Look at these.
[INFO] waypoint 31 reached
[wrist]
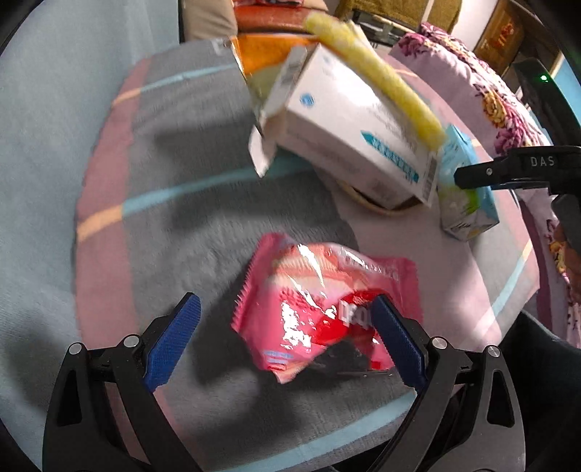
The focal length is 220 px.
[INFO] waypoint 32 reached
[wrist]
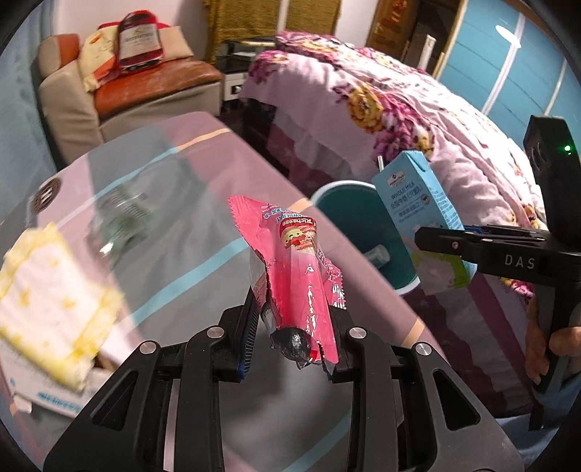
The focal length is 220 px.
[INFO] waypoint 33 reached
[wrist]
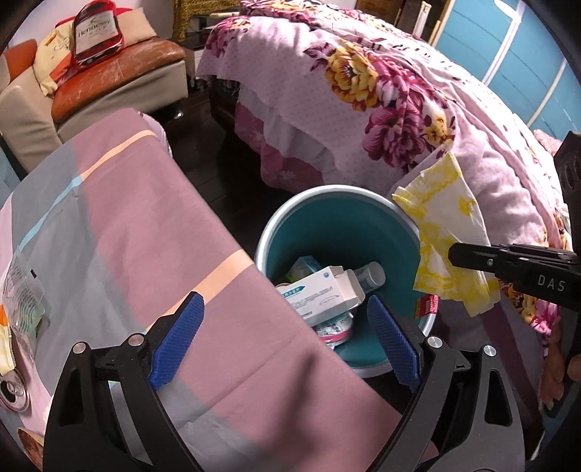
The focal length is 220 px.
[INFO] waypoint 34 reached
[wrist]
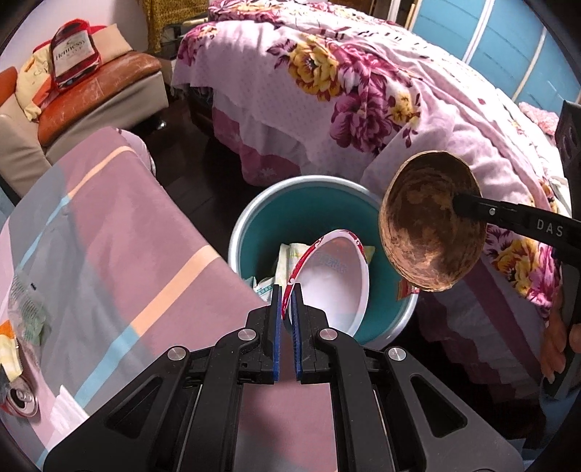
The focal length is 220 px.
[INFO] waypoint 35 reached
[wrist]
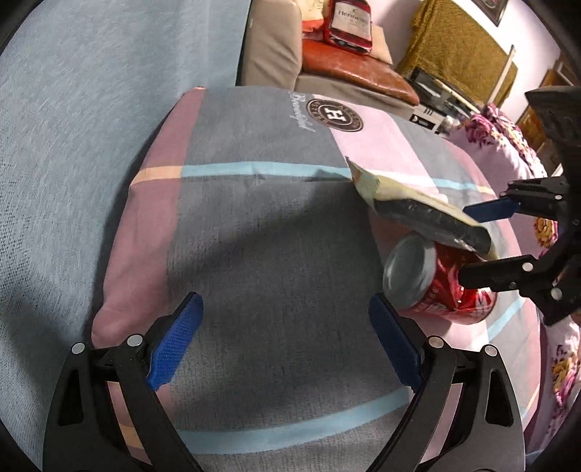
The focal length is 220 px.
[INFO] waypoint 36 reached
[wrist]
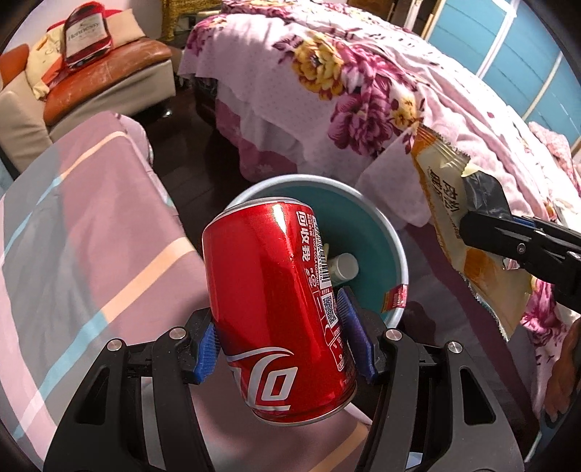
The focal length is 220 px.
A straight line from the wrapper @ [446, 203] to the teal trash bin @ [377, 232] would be 0.186 m long.
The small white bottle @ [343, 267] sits 0.332 m from the camera.
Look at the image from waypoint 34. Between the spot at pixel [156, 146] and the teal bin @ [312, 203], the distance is 1.001 m.
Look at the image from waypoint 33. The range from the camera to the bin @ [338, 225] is 0.331 m.
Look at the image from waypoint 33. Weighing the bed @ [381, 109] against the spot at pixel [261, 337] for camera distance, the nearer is the spot at pixel [261, 337].
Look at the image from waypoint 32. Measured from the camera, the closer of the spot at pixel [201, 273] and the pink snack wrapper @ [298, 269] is the pink snack wrapper @ [298, 269].
